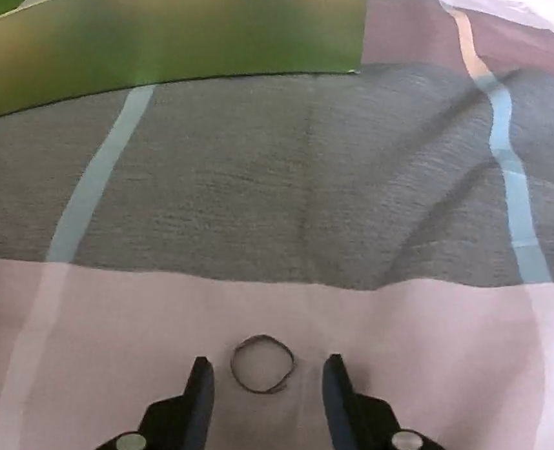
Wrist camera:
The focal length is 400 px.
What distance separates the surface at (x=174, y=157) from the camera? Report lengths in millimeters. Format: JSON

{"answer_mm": 183}

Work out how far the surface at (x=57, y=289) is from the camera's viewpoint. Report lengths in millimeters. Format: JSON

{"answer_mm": 145}

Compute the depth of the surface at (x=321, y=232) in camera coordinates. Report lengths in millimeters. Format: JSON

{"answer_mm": 155}

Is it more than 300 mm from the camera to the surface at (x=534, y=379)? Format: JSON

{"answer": false}

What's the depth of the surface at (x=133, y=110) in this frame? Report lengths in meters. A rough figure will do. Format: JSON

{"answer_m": 0.21}

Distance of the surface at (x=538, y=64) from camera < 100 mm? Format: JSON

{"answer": false}

